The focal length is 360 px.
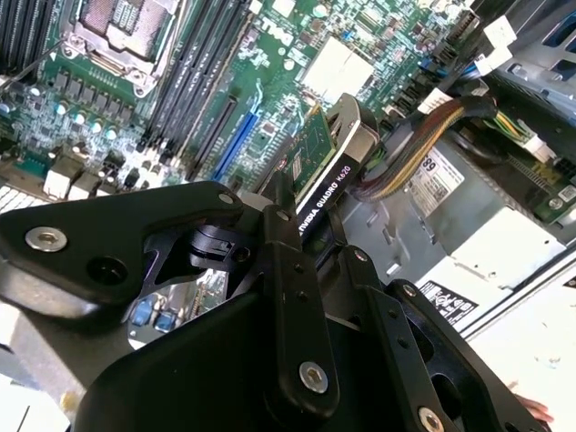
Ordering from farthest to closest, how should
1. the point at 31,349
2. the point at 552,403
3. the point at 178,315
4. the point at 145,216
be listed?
the point at 552,403, the point at 178,315, the point at 145,216, the point at 31,349

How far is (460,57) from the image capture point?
0.278m

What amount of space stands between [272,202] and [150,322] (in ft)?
0.624

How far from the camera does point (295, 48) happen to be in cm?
28.3

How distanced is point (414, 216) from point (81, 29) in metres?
0.281

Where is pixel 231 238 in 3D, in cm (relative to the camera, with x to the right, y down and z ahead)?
(-1.7, 0.7, 11.0)

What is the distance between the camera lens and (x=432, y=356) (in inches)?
3.96

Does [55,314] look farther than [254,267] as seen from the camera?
No

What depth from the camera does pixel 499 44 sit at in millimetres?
237

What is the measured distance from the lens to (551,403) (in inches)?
34.46

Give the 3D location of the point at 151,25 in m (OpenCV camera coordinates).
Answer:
(-0.102, -0.142, 0.265)

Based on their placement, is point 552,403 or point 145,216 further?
point 552,403

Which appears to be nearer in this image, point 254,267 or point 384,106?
point 254,267

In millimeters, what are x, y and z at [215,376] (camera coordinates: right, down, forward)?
(-13, 28, 63)

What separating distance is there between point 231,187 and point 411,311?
0.861 ft

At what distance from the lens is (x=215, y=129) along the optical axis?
309mm

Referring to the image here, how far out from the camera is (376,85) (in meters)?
0.303

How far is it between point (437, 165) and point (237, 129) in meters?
0.168

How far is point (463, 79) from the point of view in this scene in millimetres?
257

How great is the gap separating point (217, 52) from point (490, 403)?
281 millimetres

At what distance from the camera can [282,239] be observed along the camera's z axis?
0.348ft

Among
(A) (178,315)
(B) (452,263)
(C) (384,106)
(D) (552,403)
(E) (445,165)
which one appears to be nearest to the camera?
(B) (452,263)

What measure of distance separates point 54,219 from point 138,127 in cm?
26.7
